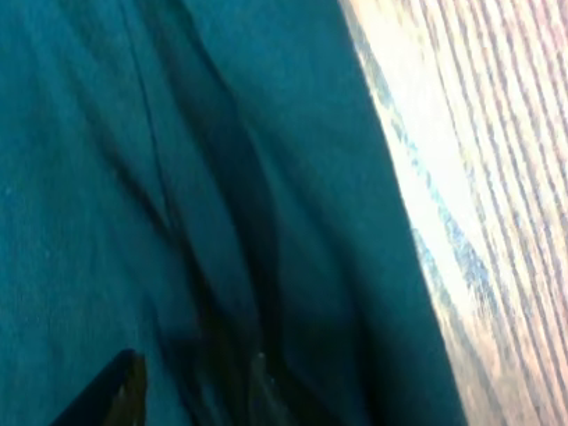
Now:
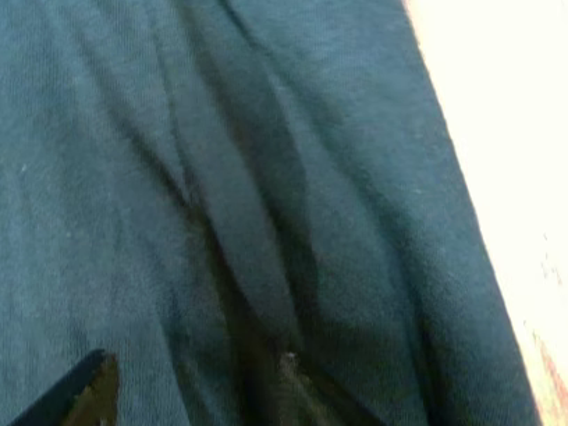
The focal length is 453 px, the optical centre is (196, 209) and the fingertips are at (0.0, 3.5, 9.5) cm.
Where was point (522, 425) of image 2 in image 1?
out of view
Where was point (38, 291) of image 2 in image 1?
[17, 307]
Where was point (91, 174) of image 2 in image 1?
[71, 199]
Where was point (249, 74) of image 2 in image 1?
[222, 115]
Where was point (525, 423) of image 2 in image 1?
out of view
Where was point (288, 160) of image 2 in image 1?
[259, 194]
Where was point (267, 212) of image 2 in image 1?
[240, 240]
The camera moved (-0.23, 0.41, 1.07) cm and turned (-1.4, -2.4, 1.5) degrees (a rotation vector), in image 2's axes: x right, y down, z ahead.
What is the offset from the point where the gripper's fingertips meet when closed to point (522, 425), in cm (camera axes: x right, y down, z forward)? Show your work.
Match in image 1: out of view, so can't triangulate
Estimated depth ≈ 11.0 cm
Right of the camera = (x - centre x) × depth / focal length = (522 - 196) × 11.0 / 453 = 7.9 cm
Down from the camera = (y - centre y) × depth / focal length = (425 - 209) × 11.0 / 453 = 5.2 cm
Offset = (right, down, depth) - fingertips = (7.9, 5.2, 11.0) - (0.0, 3.5, 9.5) = (7.9, 1.7, 1.5) cm
Between the fingers? no
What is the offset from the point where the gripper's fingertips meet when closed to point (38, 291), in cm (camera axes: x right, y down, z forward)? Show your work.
Match in image 1: (17, 307)
Lens distortion: small
Without the rotation = (17, 307) rotated by (1.4, 2.4, -1.5) degrees = (42, 298)
Disparity in y = 298 - 291 = 7 px, too small to triangulate
Estimated depth ≈ 12.3 cm
Right of the camera = (x - centre x) × depth / focal length = (38 - 196) × 12.3 / 453 = -4.3 cm
Down from the camera = (y - centre y) × depth / focal length = (291 - 209) × 12.3 / 453 = 2.2 cm
Offset = (right, down, depth) - fingertips = (-4.3, 2.2, 12.3) - (0.0, 3.5, 9.5) = (-4.3, -1.3, 2.8) cm
Between the fingers? no
